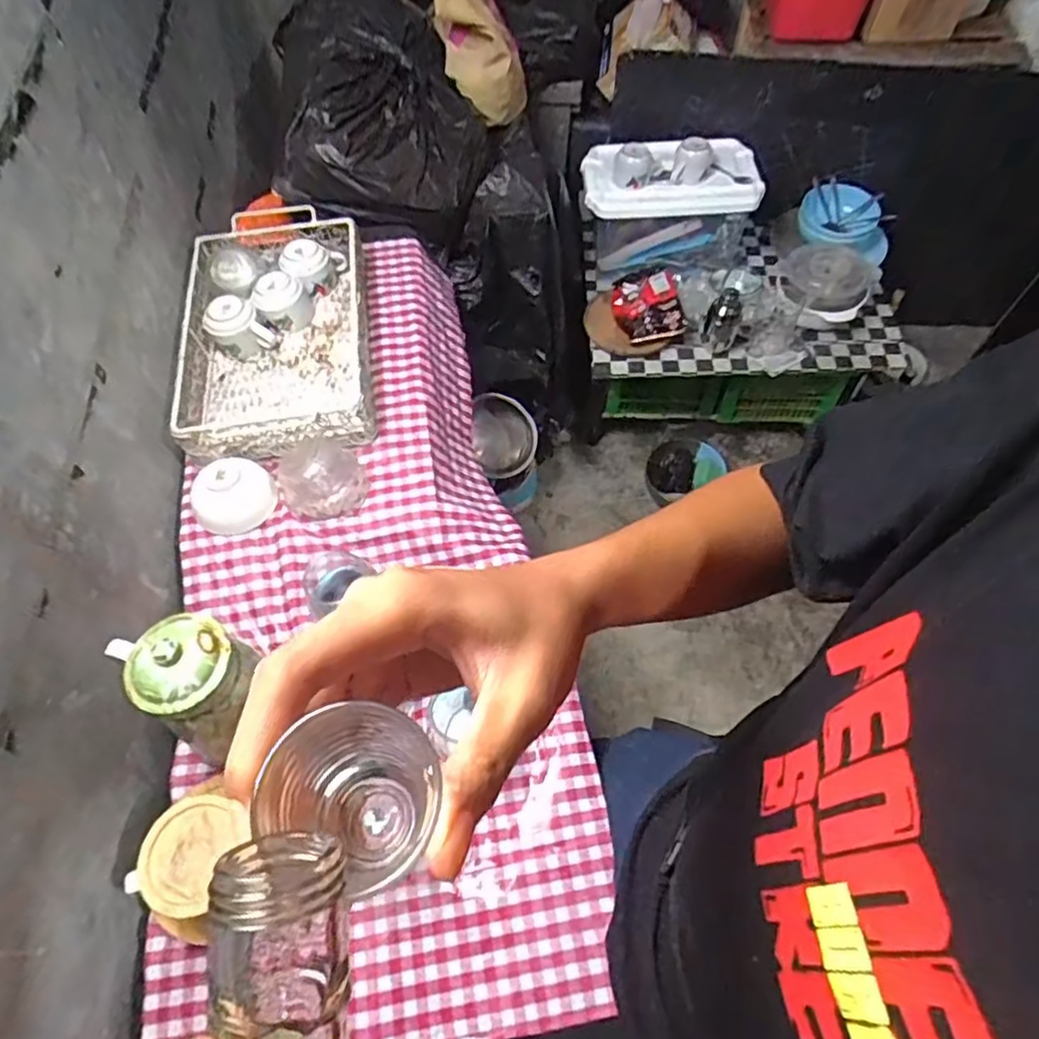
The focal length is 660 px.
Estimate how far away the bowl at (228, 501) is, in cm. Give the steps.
Opposite edges: (189, 497), (279, 497)
Physical size ≈ 11.8 cm
Apparent size = 279 - 189 = 90 px
Depth = focal length · physical size / apparent size = 660 · 11.8 / 90 = 86.5 cm
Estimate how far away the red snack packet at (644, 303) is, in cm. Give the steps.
Opposite edges: (613, 316), (681, 301)
Physical size ≈ 15.4 cm
Apparent size = √((681 - 613)² + (316 - 301)²) = 70 px
Depth = focal length · physical size / apparent size = 660 · 15.4 / 70 = 145.2 cm
